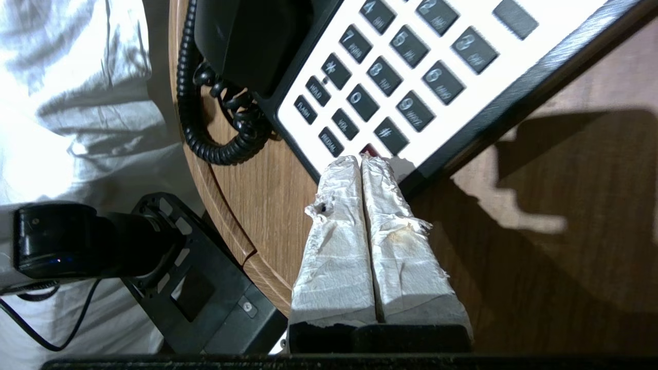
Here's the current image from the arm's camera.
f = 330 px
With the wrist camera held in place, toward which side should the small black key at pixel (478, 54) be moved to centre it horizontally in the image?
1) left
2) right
1) left
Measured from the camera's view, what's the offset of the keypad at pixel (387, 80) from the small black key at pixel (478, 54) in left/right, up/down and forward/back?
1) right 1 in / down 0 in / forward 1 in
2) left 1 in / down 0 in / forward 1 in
2) left 1 in / down 0 in / forward 1 in
